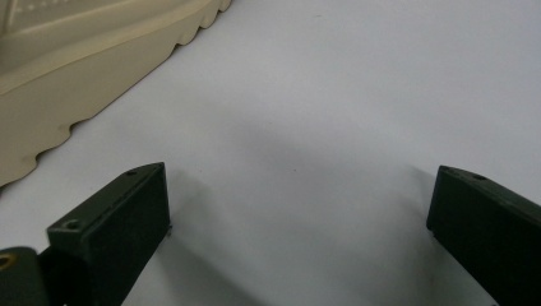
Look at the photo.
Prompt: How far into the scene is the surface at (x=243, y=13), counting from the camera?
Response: 14.8 cm.

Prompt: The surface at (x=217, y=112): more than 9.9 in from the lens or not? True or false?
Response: False.

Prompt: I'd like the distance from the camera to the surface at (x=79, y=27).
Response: 9.2 cm.

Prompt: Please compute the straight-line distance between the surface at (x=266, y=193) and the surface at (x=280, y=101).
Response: 4.2 cm.

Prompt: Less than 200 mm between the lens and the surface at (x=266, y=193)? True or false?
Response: True.

